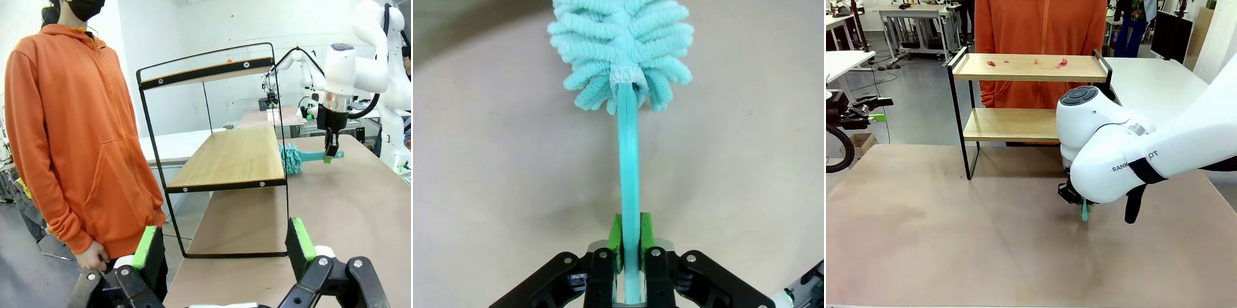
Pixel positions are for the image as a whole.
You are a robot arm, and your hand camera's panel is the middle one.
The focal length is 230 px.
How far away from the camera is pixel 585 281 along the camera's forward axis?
0.318 feet

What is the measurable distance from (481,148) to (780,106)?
0.295m

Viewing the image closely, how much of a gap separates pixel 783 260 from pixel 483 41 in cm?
43.8

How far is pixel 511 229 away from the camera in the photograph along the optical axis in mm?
189

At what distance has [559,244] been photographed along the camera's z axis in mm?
197

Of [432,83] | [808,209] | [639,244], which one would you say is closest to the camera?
[639,244]

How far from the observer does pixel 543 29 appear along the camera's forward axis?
0.162m

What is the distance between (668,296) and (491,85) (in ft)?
0.621

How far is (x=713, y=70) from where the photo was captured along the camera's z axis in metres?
0.186

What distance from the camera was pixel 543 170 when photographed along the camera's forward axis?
0.601 feet

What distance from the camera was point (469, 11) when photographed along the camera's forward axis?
0.147 metres

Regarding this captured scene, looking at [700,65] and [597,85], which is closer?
[597,85]

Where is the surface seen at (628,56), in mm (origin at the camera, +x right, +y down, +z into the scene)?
(5, -52, 111)

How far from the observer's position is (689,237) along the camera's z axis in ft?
0.700

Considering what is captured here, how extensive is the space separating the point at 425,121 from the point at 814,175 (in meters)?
0.449

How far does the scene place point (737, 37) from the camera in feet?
0.598

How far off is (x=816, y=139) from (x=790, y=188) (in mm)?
76

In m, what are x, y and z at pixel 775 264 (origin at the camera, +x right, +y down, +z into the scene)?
(0.220, 0.147, 0.246)

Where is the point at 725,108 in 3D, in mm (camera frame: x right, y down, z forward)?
(99, -47, 194)

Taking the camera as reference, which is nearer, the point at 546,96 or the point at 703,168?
the point at 546,96

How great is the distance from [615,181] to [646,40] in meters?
0.117

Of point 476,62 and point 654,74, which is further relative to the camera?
point 476,62

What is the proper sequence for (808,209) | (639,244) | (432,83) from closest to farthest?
(639,244) → (432,83) → (808,209)
